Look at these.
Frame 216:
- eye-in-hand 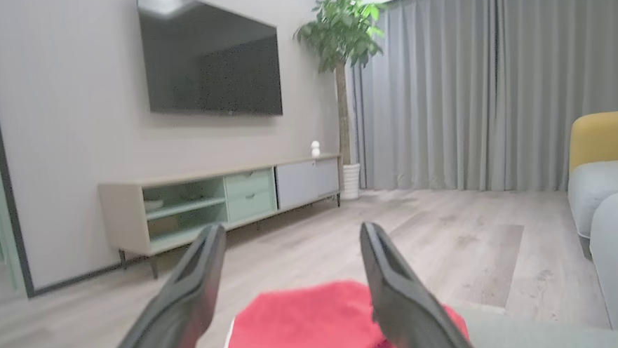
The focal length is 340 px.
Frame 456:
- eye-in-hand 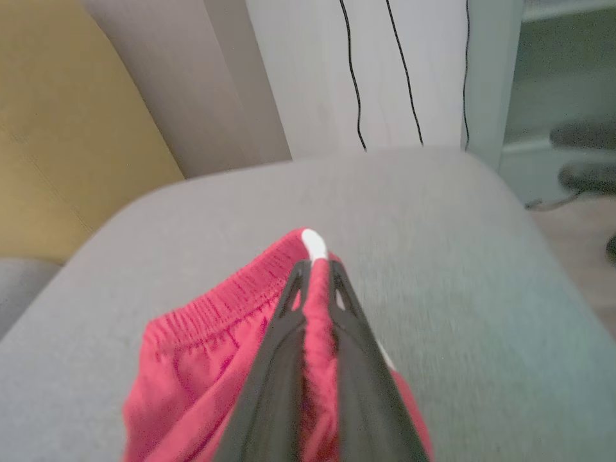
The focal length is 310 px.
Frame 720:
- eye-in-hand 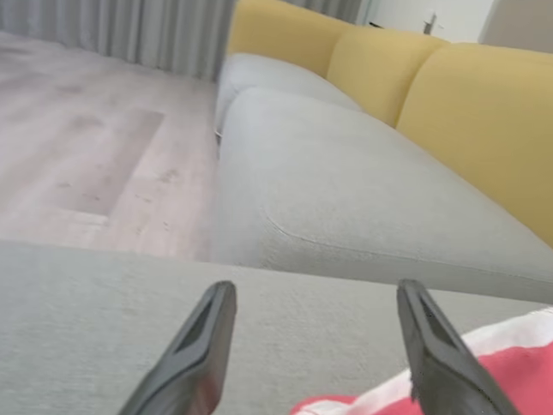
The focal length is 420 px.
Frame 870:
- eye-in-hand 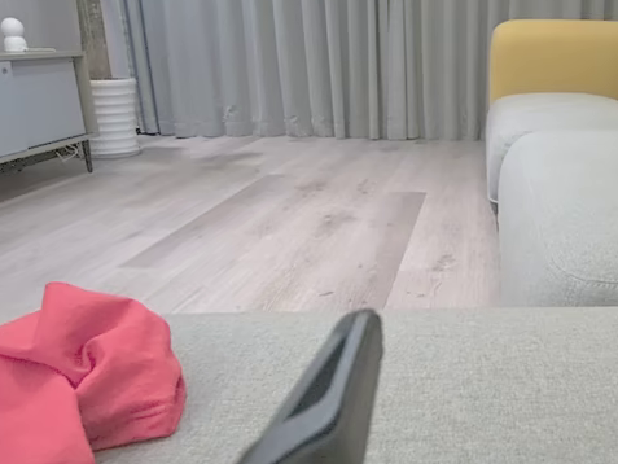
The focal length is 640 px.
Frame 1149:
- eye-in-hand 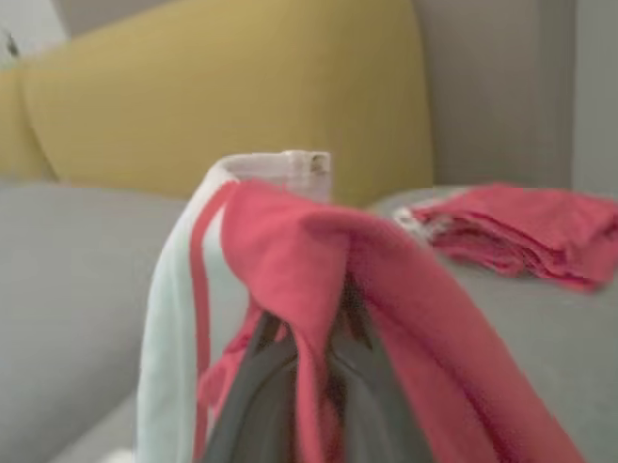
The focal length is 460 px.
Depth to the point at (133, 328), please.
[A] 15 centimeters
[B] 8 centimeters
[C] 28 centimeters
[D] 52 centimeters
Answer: [D]
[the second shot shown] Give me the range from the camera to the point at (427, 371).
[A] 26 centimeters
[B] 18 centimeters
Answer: [B]
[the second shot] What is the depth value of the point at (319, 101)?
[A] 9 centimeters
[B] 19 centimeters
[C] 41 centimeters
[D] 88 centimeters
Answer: [D]
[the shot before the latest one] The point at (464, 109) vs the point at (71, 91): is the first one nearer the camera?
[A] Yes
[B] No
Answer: [B]
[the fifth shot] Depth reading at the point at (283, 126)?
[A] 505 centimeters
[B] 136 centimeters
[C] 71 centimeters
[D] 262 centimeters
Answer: [C]
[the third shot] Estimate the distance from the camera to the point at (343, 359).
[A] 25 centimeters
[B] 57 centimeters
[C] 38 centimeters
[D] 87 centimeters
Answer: [A]
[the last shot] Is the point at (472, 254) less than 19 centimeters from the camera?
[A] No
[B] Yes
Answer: [A]
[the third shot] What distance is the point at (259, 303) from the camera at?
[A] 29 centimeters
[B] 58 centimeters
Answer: [A]
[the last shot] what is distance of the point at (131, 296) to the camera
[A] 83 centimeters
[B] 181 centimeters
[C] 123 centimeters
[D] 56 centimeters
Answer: [D]
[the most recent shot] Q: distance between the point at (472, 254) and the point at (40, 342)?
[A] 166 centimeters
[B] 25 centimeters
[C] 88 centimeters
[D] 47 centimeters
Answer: [D]
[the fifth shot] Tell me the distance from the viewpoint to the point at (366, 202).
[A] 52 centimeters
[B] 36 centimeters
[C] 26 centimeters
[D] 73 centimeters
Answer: [D]
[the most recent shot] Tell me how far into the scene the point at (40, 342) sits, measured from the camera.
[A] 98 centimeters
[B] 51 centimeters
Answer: [B]
